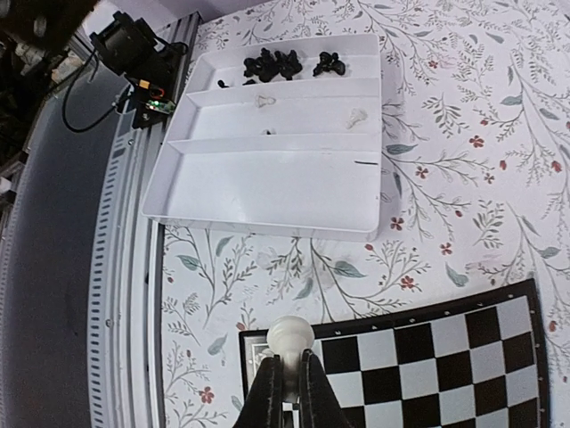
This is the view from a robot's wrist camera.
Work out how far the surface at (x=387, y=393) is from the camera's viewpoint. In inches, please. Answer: 8.4 inches
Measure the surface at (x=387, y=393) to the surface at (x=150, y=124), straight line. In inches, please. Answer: 18.6 inches
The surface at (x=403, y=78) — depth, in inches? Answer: 13.4 inches
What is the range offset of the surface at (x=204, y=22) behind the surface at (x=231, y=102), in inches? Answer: 6.6 inches
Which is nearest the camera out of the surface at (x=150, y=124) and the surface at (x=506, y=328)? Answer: The surface at (x=506, y=328)
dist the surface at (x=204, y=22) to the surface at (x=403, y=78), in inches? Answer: 18.5 inches
